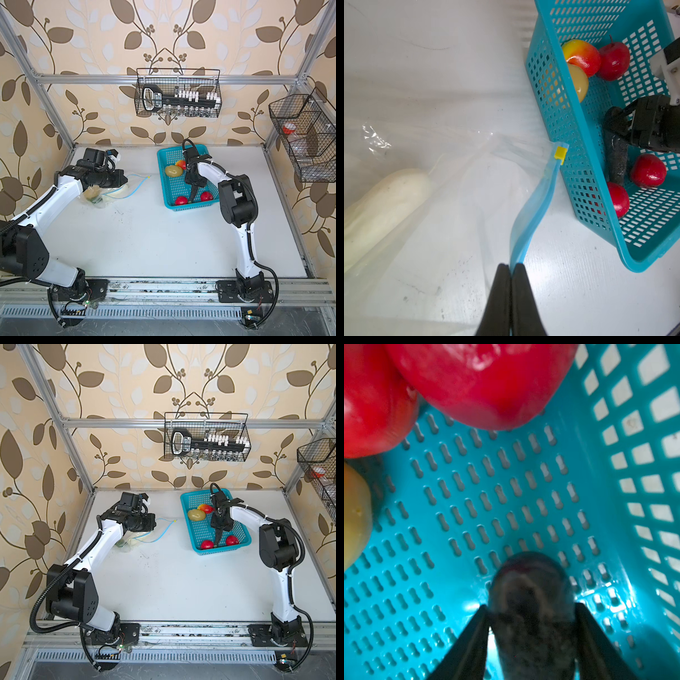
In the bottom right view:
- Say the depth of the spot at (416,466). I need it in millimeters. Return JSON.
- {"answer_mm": 109}
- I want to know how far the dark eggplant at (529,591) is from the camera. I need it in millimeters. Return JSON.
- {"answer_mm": 79}
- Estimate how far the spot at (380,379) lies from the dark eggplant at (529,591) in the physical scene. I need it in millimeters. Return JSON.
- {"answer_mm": 90}
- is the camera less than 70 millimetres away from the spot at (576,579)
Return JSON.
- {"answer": false}
